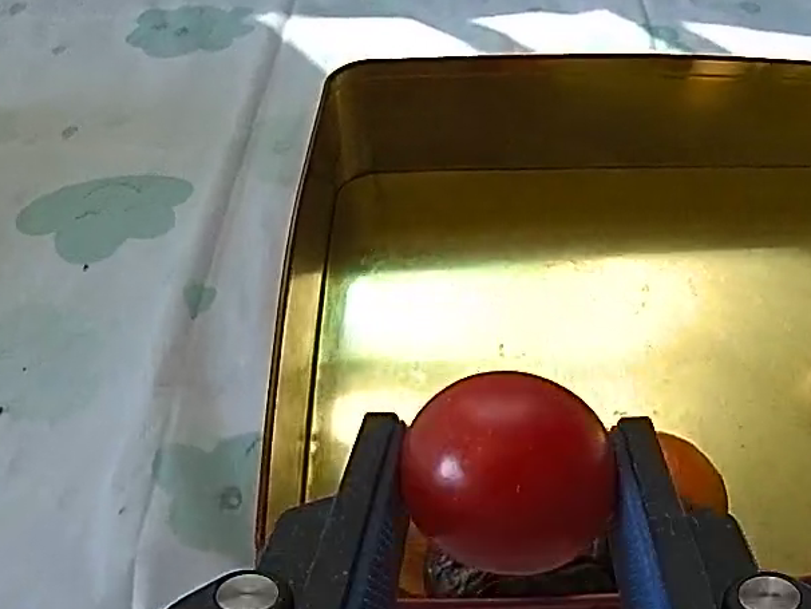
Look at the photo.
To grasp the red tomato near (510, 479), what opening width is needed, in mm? 28 mm, roughly.
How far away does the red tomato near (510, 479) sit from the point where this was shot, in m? 0.099 m, roughly.
